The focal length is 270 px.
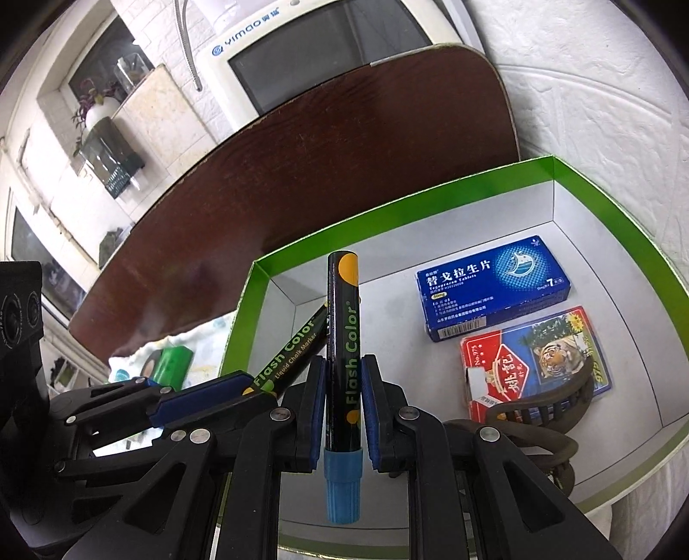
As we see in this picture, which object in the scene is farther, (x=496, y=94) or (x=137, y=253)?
(x=137, y=253)

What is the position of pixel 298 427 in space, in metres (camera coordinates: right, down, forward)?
(-0.014, 0.041, 0.074)

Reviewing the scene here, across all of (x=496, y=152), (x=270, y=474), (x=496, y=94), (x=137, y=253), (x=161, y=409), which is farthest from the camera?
(x=137, y=253)

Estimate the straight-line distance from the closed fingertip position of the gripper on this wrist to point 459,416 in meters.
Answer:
0.078

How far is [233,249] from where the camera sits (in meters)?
0.227

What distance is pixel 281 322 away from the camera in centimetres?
23.5

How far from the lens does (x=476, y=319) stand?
0.154 meters

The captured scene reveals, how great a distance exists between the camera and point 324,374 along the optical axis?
10.8 centimetres

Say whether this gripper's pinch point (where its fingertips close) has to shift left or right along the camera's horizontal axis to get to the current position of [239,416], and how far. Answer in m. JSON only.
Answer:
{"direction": "left", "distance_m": 0.045}

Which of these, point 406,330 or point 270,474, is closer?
point 270,474

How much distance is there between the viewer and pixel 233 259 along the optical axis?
0.772 ft

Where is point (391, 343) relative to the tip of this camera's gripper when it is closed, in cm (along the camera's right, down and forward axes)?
(3.5, 0.0, 6.2)

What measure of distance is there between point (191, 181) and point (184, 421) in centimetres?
18.3

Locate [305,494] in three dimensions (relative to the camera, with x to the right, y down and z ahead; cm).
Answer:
(-2.5, 13.5, 14.1)

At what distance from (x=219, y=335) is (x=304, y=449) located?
269mm

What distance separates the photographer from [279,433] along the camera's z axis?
71mm

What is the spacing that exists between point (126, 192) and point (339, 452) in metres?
0.985

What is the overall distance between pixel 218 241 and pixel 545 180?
0.290 meters

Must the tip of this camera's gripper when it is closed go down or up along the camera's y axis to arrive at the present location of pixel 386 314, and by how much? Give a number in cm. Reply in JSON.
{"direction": "up", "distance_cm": 2.0}

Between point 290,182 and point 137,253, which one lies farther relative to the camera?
point 137,253

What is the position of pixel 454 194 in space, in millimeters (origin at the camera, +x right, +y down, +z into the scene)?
(83, -74, 175)

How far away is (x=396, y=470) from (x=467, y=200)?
0.184 meters

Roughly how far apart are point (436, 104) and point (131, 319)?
0.455m

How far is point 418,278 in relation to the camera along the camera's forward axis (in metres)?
0.194

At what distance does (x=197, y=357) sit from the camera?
11.89 inches

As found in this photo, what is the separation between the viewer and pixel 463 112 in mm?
141

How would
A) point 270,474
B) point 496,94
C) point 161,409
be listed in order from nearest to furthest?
point 270,474 < point 161,409 < point 496,94
